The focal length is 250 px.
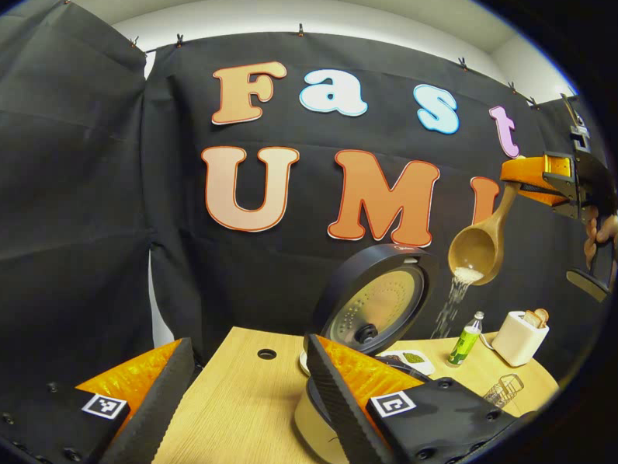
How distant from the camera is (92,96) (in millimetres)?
454

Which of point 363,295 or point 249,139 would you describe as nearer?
point 363,295

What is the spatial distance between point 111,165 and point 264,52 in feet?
2.577

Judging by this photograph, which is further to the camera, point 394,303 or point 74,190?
point 74,190

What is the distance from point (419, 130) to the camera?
764mm

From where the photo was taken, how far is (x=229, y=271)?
0.864 m

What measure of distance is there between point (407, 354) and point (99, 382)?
83.5 cm

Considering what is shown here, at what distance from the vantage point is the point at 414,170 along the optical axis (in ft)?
2.509

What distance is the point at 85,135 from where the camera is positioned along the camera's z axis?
46.4 centimetres

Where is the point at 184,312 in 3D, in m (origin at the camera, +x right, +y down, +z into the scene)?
(-0.526, 0.405, 0.931)

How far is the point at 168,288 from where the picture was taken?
0.884m

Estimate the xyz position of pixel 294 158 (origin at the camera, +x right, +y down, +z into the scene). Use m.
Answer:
(-0.038, -0.266, 0.769)

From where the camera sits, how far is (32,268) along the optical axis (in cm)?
29.5

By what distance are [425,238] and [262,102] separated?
0.774 m

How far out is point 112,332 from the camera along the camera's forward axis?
584 mm

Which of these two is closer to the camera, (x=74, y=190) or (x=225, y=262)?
(x=74, y=190)

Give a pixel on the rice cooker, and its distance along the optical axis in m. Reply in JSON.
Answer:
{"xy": [373, 317], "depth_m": 0.392}

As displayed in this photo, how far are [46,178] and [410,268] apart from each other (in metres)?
0.834
